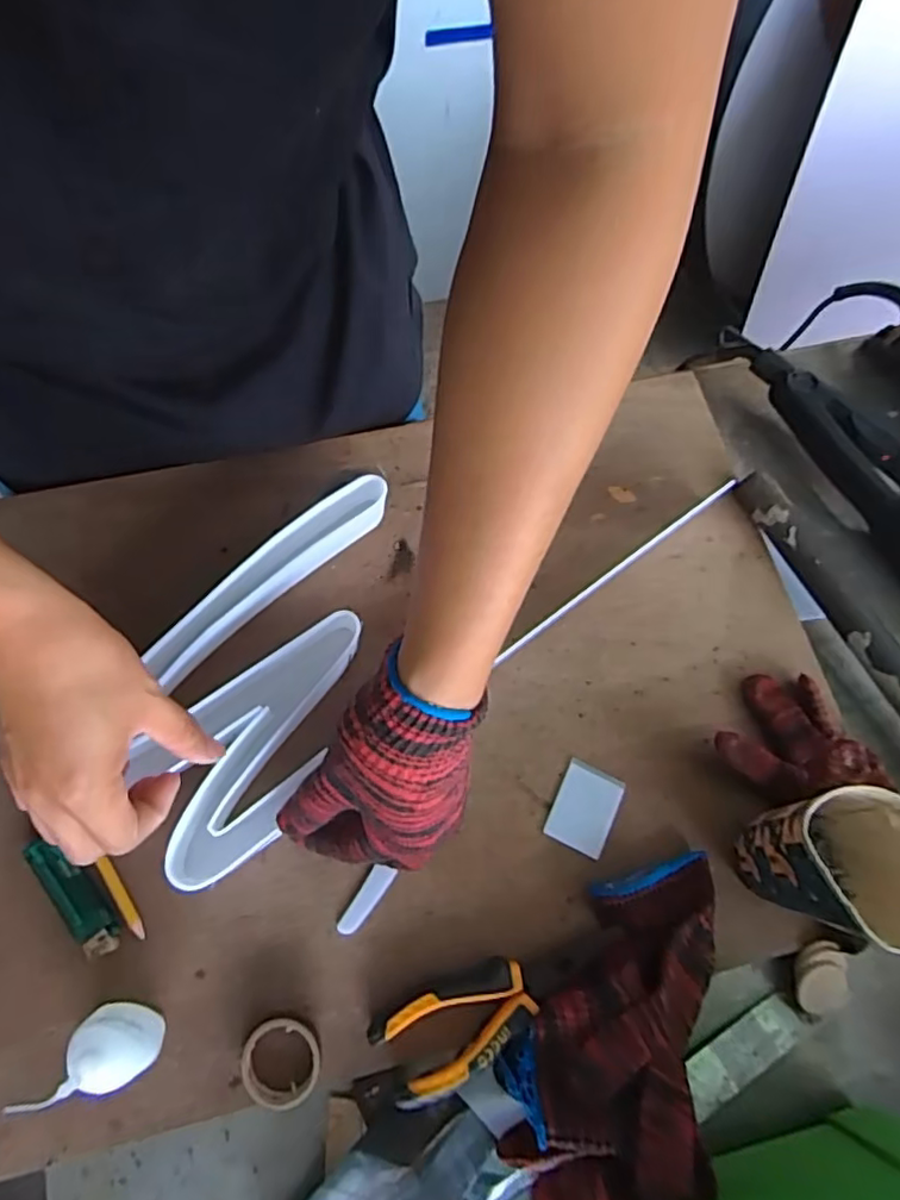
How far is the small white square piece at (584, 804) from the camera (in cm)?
45.7
